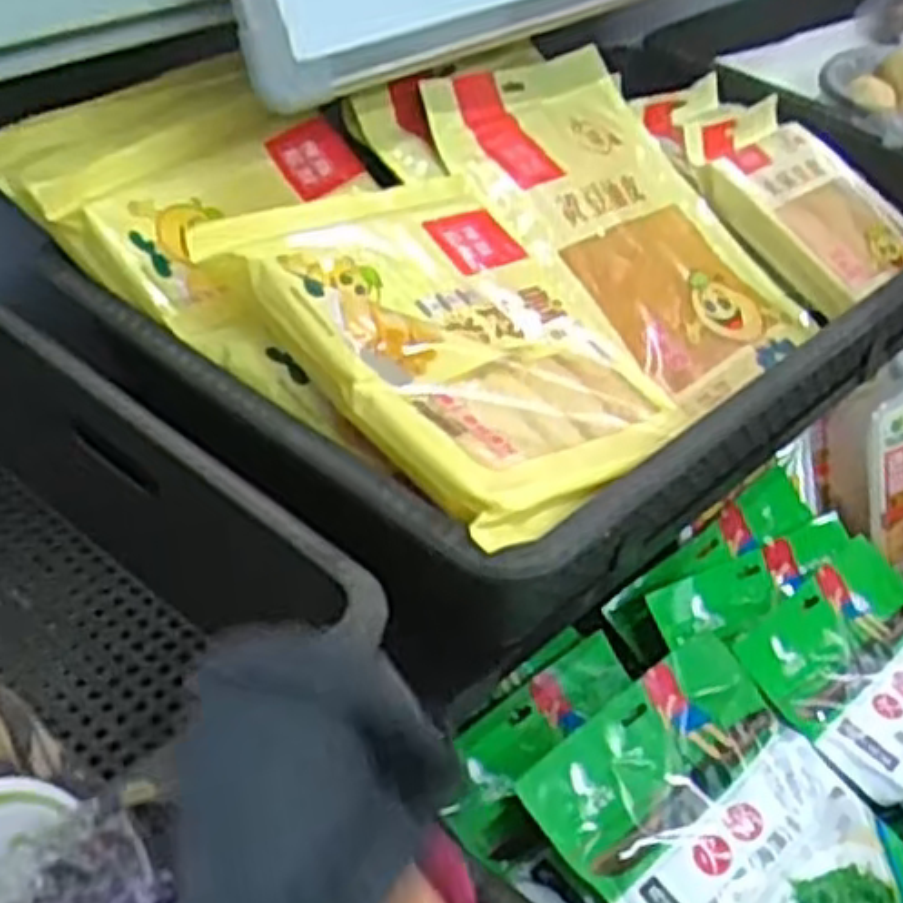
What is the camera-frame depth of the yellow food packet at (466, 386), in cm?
65.7
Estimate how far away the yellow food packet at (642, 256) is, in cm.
80.6
